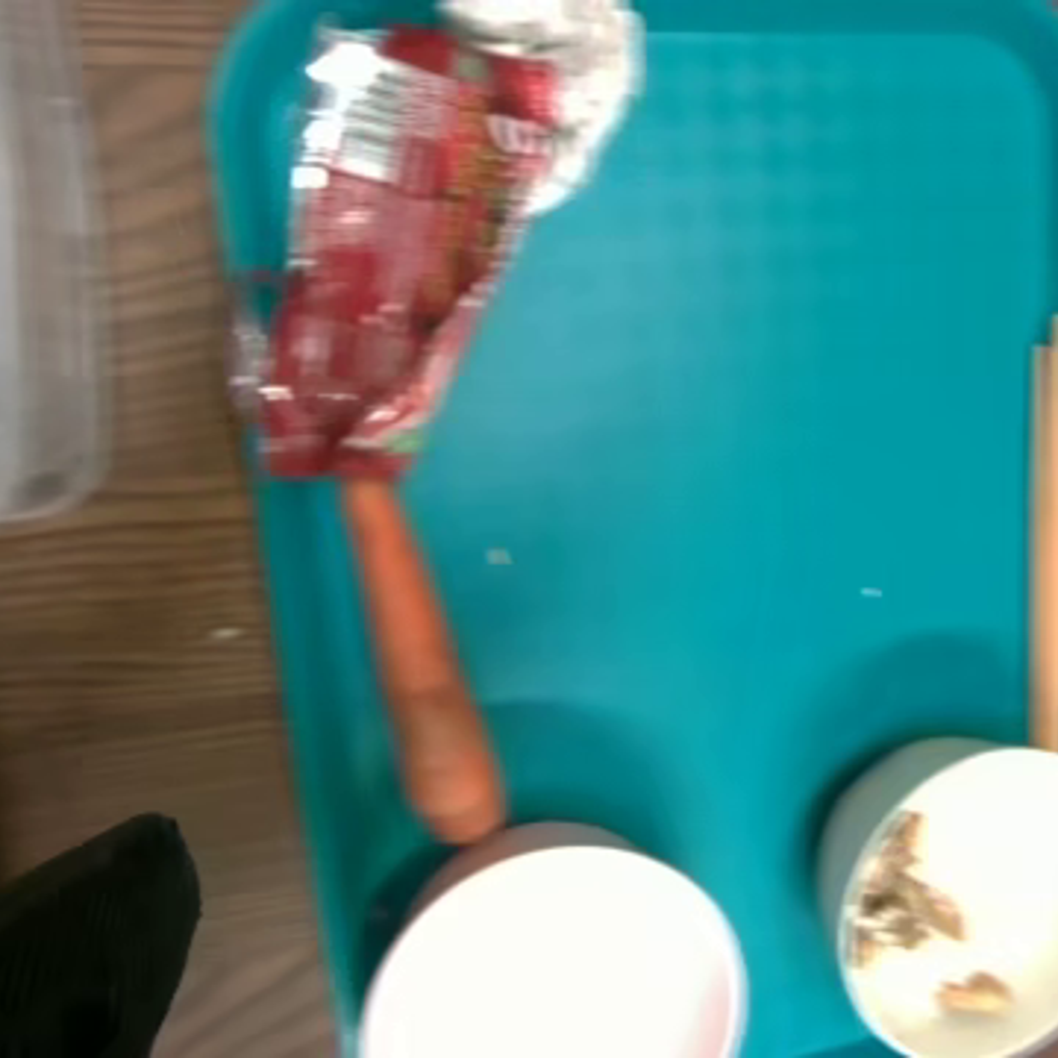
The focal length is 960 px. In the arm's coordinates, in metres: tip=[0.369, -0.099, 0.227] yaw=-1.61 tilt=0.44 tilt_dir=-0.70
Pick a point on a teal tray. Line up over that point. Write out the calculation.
Teal tray: pixel (715, 489)
Where the gripper would land: (452, 552)
Error right in the image: about 0.091 m
Error up in the image: about 0.020 m
Image right, in the arm's axes = (cos(yaw), sin(yaw)) = (cos(-1.61), sin(-1.61)) = (-0.039, -0.999)
Image up, in the arm's axes = (-sin(yaw), cos(yaw)) = (0.999, -0.039)
Move = error right * image right + error up * image up = 0.091 * (-0.039, -0.999) + 0.020 * (0.999, -0.039) = (0.016, -0.092) m
Target = tip + move = (0.369, -0.099) + (0.016, -0.092) = (0.385, -0.191) m
Distance to move = sqrt(0.016^2 + (-0.092)^2) = 0.093 m
Lined up already (within 0.02 m)? 0.093 >= 0.02, so no
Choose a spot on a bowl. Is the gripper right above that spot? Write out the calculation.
Bowl: pixel (565, 956)
Where the gripper would land: (452, 552)
Error right in the image: about 0.031 m
Error up in the image: about -0.131 m
Image right, in the arm's axes = (cos(yaw), sin(yaw)) = (cos(-1.61), sin(-1.61)) = (-0.039, -0.999)
Image up, in the arm's axes = (-sin(yaw), cos(yaw)) = (0.999, -0.039)
Move = error right * image right + error up * image up = 0.031 * (-0.039, -0.999) + (-0.131) * (0.999, -0.039) = (-0.132, -0.026) m
Target = tip + move = (0.369, -0.099) + (-0.132, -0.026) = (0.237, -0.125) m
Distance to move = sqrt((-0.132)^2 + (-0.026)^2) = 0.135 m
Lined up (within 0.02 m)? 0.135 >= 0.02, so no
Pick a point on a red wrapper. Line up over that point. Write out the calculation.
Red wrapper: pixel (427, 133)
Where the gripper would land: (452, 552)
Error right in the image: about -0.008 m
Error up in the image: about 0.125 m
Image right, in the arm's axes = (cos(yaw), sin(yaw)) = (cos(-1.61), sin(-1.61)) = (-0.039, -0.999)
Image up, in the arm's axes = (-sin(yaw), cos(yaw)) = (0.999, -0.039)
Move = error right * image right + error up * image up = -0.008 * (-0.039, -0.999) + 0.125 * (0.999, -0.039) = (0.125, 0.003) m
Target = tip + move = (0.369, -0.099) + (0.125, 0.003) = (0.494, -0.096) m
Distance to move = sqrt(0.125^2 + 0.003^2) = 0.125 m
Lined up already (within 0.02 m)? 0.125 >= 0.02, so no
